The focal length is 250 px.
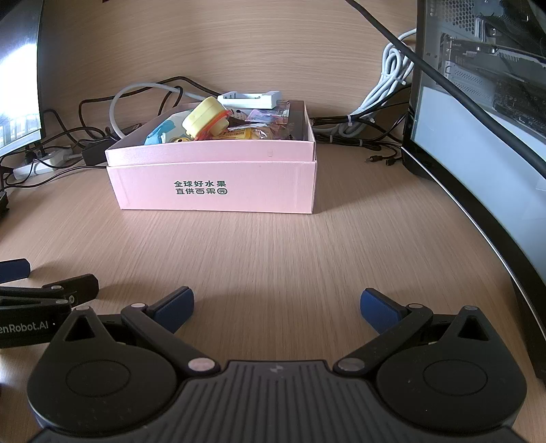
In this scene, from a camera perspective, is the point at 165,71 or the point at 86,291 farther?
the point at 165,71

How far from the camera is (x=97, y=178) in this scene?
11.88 inches

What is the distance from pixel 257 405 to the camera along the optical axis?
0.044 metres

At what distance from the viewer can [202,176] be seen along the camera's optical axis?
0.681ft

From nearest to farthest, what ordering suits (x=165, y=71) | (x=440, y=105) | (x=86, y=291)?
1. (x=86, y=291)
2. (x=440, y=105)
3. (x=165, y=71)

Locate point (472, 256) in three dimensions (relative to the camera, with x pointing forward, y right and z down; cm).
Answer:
(18.4, 17.7, 2.0)

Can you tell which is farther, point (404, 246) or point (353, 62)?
point (353, 62)

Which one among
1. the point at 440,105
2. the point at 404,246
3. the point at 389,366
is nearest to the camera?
the point at 389,366

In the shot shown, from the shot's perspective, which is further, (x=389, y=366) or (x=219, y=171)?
(x=219, y=171)

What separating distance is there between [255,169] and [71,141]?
0.461m

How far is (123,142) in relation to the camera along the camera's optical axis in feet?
0.719

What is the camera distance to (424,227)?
216mm

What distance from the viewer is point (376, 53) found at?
299 mm

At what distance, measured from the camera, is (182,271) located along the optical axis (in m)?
0.174

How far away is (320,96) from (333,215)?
0.233m

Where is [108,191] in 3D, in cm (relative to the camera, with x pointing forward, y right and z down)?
(27.1, -21.3, -5.4)

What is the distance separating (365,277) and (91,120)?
1.690 feet

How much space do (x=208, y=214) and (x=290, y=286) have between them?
0.355 ft

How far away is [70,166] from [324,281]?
46.8cm

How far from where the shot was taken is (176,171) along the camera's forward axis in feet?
0.674

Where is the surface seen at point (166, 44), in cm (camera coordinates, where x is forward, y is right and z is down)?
(29.1, -17.3, -29.7)

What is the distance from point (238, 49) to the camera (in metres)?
0.306

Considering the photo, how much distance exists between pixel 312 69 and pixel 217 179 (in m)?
0.253
